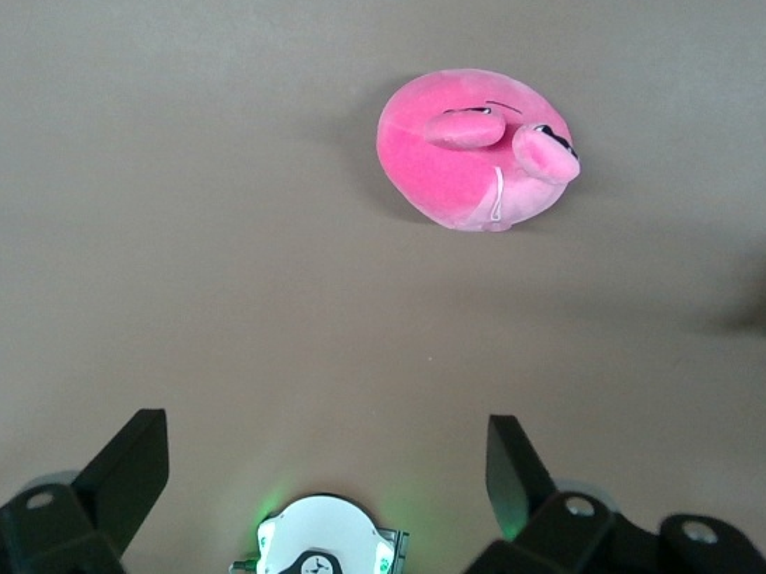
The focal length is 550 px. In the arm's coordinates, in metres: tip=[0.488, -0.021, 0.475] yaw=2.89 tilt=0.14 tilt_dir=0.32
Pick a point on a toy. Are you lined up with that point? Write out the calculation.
Toy: pixel (474, 146)
Where the gripper would land: (402, 230)
Gap right in the picture ≈ 0.064 m
Gap up in the picture ≈ 0.091 m
Picture right, in the arm's axes = (cos(yaw), sin(yaw)) = (cos(2.89), sin(2.89)) = (-0.969, 0.249)
Picture up, in the arm's axes = (-sin(yaw), cos(yaw)) = (-0.249, -0.969)
Move = gap right * picture right + gap up * picture up = 0.064 * (-0.969, 0.249) + 0.091 * (-0.249, -0.969) = (-0.085, -0.072) m
Target = tip + move = (0.488, -0.021) + (-0.085, -0.072) = (0.403, -0.093) m
Distance to move = sqrt((-0.085)^2 + (-0.072)^2) = 0.111 m
Lined up (within 0.02 m)? 0.111 >= 0.02, so no
